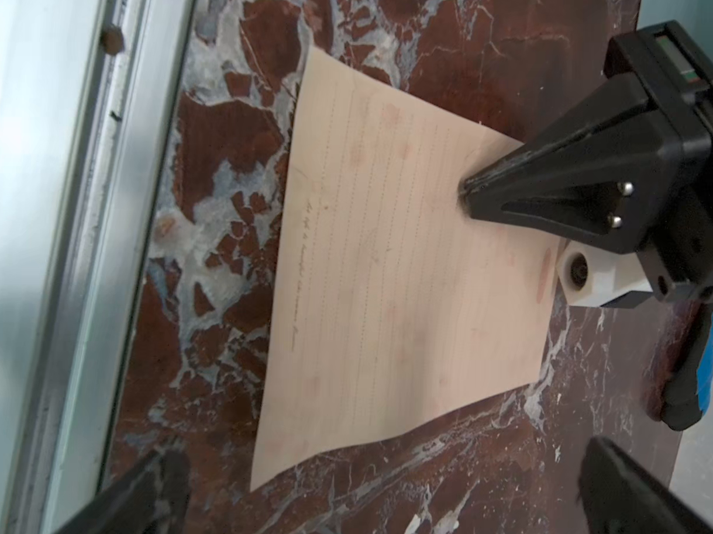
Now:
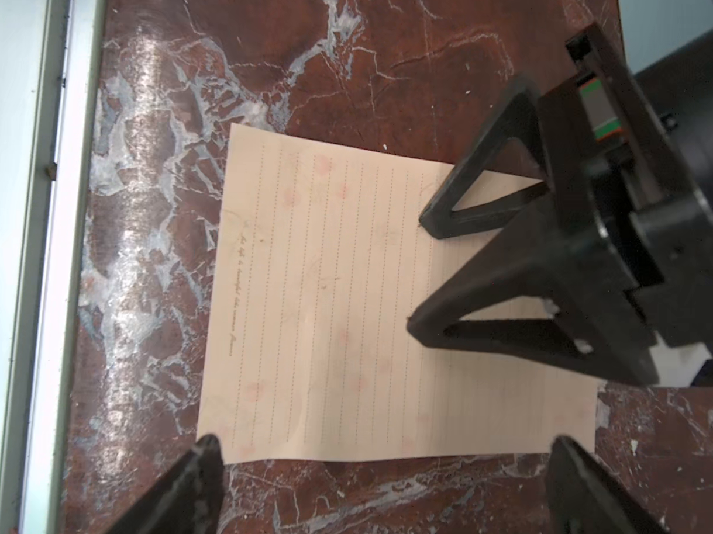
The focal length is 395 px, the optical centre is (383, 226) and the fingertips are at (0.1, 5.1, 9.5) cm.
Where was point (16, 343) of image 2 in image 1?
[47, 309]
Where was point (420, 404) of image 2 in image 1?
[443, 368]
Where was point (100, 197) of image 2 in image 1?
[197, 105]
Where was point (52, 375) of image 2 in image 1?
[106, 356]
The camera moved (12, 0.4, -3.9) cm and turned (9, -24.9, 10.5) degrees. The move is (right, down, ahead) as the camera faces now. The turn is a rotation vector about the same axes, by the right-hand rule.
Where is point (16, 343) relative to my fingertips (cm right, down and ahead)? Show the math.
Match in image 1: (47, 309)
Lens distortion: small
Without the rotation = (47, 309) rotated by (-9, 24.9, -10.5) degrees = (285, 389)
Parallax in x = 285 − 16 = 269 px
Pixels from centre = 285 − 383 = -98 px
Depth = (focal length × move right − pixels from centre × move ahead) / parallax = (395 × 12 − (-98) × (-3.9)) / 269 = (4740 − 382.2) / 269 = 4357.8 / 269 = 16.2 cm
Right of the camera ≈ -15.1 cm
Down from the camera ≈ 4.5 cm
From the fingertips = (right, down, depth) − fingertips = (-15.1, 4.5, 16.2) − (0.1, 5.1, 9.5) = (-15.2, -0.6, 6.7) cm
Between the fingers? no
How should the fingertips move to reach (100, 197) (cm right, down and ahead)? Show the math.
Match in image 1: (197, 105)
Lens distortion: small
Without the rotation = (197, 105) rotated by (-9, 24.9, -10.5) degrees = (372, 196)
Parallax in x = 372 − 100 = 272 px
Pixels from centre = 372 − 383 = -11 px
Depth = (focal length × move right − pixels from centre × move ahead) / parallax = (395 × 12 − (-11) × (-3.9)) / 272 = (4740 − 42.9) / 272 = 4697.1 / 272 = 17.3 cm
Right of the camera = (x − centre x) × depth / focal length = (100 − 383) × 17.3 / 395 = -12.4 cm
Down from the camera = (y − centre y) × depth / focal length = (197 − 226) × 17.3 / 395 = -1.3 cm
From the fingertips = (right, down, depth) − fingertips = (-12.4, -1.3, 17.3) − (0.1, 5.1, 9.5) = (-12.5, -6.4, 7.8) cm
Between the fingers? no
